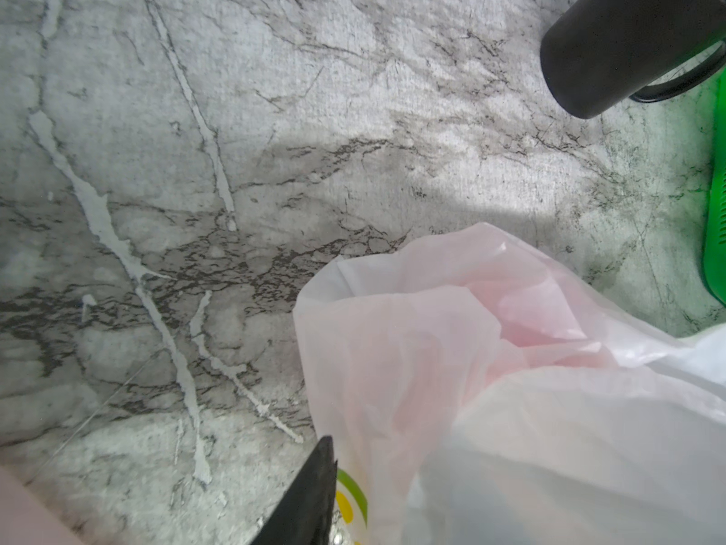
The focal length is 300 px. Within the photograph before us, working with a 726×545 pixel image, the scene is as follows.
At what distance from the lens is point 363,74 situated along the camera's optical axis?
0.593 ft

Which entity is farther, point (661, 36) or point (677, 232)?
point (677, 232)

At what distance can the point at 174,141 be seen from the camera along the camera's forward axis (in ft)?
0.475

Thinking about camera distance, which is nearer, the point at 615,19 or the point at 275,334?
the point at 275,334

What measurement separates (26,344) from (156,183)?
2.84 inches

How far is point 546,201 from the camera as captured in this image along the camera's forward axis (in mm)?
218

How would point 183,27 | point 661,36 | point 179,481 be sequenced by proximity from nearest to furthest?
point 179,481 → point 183,27 → point 661,36

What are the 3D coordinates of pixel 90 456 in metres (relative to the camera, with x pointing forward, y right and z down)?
(0.122, -0.102, 0.065)

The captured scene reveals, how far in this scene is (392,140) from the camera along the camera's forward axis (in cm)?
18.2

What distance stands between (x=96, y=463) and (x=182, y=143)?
0.126 m

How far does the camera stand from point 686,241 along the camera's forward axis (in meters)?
0.277

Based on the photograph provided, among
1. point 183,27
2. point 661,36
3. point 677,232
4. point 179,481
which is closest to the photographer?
point 179,481

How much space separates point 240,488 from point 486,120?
245 millimetres

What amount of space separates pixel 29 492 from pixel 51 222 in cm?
9.1

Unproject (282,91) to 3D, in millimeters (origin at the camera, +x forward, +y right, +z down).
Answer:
(164, -41, -88)

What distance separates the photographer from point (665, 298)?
9.99 inches

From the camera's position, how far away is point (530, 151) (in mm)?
219

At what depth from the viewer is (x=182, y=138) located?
14.6 cm

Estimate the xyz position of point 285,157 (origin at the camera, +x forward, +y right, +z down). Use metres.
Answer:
(0.160, -0.038, -0.055)

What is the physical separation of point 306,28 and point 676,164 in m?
0.372

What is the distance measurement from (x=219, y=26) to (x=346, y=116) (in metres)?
0.071

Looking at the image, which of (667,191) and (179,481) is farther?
(667,191)

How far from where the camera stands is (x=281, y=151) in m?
0.160
